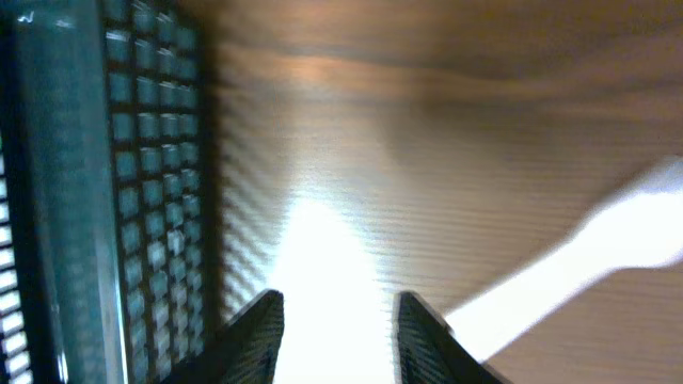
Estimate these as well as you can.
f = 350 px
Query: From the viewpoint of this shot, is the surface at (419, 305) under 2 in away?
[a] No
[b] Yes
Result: [a]
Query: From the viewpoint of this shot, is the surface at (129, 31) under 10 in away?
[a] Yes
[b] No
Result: [a]
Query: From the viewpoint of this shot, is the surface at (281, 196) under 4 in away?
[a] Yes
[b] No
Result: [b]
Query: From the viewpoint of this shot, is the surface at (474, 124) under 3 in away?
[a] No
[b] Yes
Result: [a]
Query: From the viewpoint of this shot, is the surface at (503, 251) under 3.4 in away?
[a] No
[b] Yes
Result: [a]
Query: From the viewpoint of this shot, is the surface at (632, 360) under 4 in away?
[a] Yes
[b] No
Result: [b]
